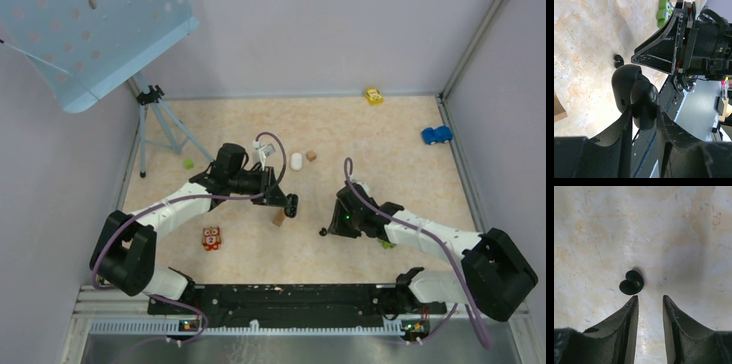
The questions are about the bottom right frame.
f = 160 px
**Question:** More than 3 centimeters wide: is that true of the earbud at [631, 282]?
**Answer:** nope

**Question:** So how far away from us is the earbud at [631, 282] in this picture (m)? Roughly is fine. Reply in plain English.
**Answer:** The camera is separated from the earbud at [631, 282] by 0.17 meters.

